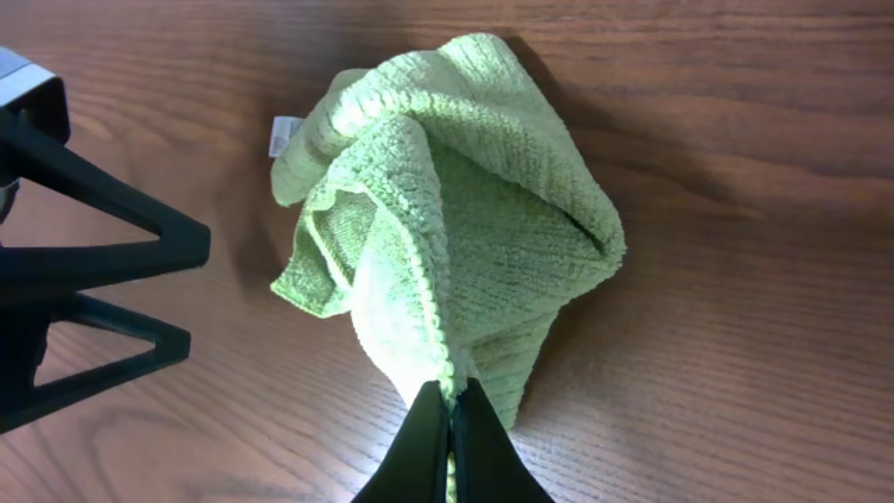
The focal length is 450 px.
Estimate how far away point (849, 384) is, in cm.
16.3
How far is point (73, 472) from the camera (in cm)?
32.2
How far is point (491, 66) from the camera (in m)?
0.20
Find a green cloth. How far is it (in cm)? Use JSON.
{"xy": [457, 232], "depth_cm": 18.2}
